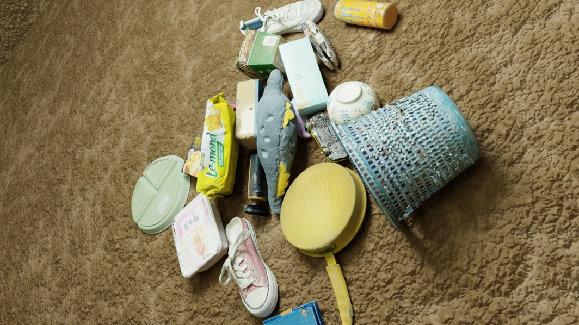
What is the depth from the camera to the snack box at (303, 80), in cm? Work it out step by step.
Edges: (293, 40), (316, 112)
True size parallel to the image plane: about 17.4 cm
Size in pixels = sqrt((316 - 293)^2 + (112 - 40)^2) = 76 px
Focal length: about 500 px
Distance = focal length * true size / size in pixels = 500 * 17.4 / 76 = 114.5 cm
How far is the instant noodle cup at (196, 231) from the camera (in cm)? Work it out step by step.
Edges: (190, 201), (207, 269)
True size parallel to the image plane: about 16.9 cm
Size in pixels = sqrt((207 - 190)^2 + (269 - 201)^2) = 70 px
Distance = focal length * true size / size in pixels = 500 * 16.9 / 70 = 120.7 cm
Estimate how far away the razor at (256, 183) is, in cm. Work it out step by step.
Edges: (255, 151), (255, 215)
True size parallel to the image plane: about 15.0 cm
Size in pixels = 215 - 151 = 64 px
Distance = focal length * true size / size in pixels = 500 * 15.0 / 64 = 117.2 cm
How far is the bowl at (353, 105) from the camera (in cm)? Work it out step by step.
Edges: (327, 111), (374, 91)
True size parallel to the image plane: about 11.0 cm
Size in pixels = sqrt((374 - 327)^2 + (111 - 91)^2) = 51 px
Distance = focal length * true size / size in pixels = 500 * 11.0 / 51 = 107.8 cm
